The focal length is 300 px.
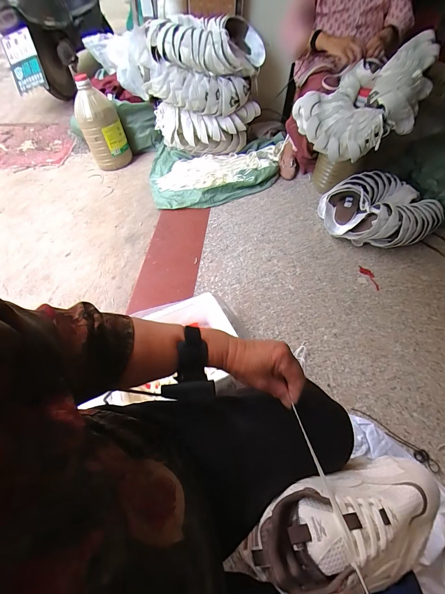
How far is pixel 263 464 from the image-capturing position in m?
0.374

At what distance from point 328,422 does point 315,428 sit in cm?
2.3

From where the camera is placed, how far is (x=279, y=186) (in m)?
1.418

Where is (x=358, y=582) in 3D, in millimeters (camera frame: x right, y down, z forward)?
(140, 295, 305)

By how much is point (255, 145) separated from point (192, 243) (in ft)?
2.222

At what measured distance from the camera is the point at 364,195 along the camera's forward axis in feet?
3.858

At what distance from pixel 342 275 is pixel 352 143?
18.19 inches

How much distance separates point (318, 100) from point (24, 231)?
138.6 cm

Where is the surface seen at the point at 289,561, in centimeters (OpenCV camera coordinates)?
(7.6, 30.0, 33.6)

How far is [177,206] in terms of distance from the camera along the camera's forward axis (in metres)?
1.339

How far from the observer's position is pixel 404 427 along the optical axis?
82.6 cm

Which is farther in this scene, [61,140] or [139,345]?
[61,140]

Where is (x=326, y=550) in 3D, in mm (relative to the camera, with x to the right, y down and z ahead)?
(111, 271, 317)

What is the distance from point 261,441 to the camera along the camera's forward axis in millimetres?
378

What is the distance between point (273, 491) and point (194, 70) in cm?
144.3

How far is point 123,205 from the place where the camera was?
56.67 inches

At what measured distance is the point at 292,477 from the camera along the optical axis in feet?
1.226

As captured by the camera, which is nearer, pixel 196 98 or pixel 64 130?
pixel 196 98

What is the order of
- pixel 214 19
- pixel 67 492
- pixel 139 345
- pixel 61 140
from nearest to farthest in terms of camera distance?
pixel 67 492, pixel 139 345, pixel 214 19, pixel 61 140

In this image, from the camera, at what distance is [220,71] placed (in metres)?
1.213

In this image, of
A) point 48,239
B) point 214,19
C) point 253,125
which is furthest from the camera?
point 253,125

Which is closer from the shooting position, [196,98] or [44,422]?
[44,422]

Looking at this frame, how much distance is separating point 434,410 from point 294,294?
534 millimetres
